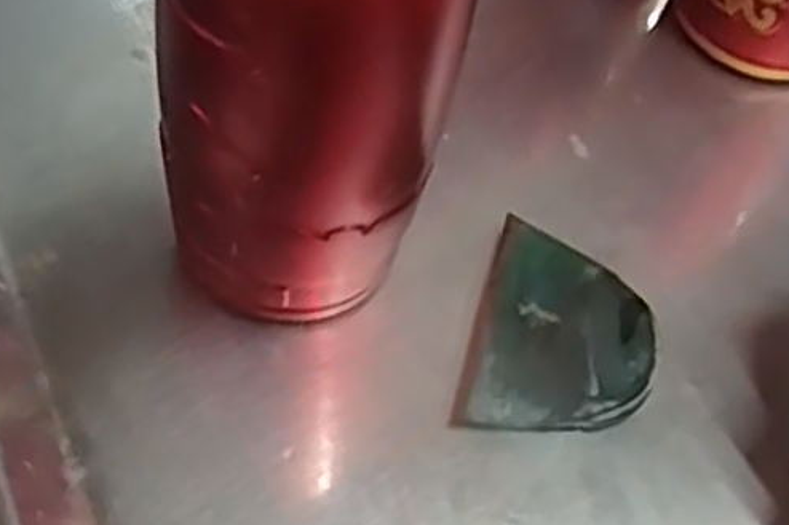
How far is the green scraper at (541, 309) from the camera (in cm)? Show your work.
Edge pixels: (510, 213), (511, 430)
Physical size ≈ 7.3 cm
Size in pixels = √((511 - 510)² + (430 - 213)²) = 217 px
Focal length ≈ 1100 px
Depth = focal length · physical size / size in pixels = 1100 · 7.3 / 217 = 37.0 cm
